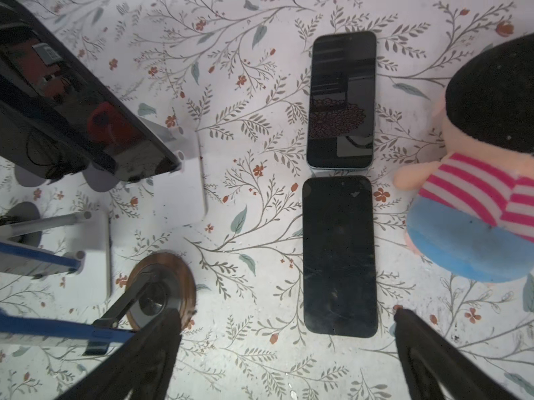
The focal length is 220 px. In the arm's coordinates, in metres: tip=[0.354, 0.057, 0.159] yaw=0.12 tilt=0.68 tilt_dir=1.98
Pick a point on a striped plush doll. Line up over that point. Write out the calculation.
Striped plush doll: at (490, 207)
Spot straight below the gripper: (316, 271)
Error right in the picture ≈ 0.121 m
Error up in the picture ≈ 0.050 m
Picture right, in the arm's axes = (cos(yaw), sin(yaw)) = (cos(0.12), sin(0.12)) = (0.993, 0.120)
Picture up, in the arm's axes = (-sin(yaw), cos(yaw)) = (-0.120, 0.993)
Move = error right * picture right + error up * picture up = 0.121 * (0.993, 0.120) + 0.050 * (-0.120, 0.993) = (0.114, 0.064) m
New position = tip + move = (0.354, 0.057) + (0.114, 0.064) = (0.468, 0.121) m
Length of the move = sqrt(0.114^2 + 0.064^2) = 0.131 m
Lined up already (within 0.02 m)? 0.131 >= 0.02, so no
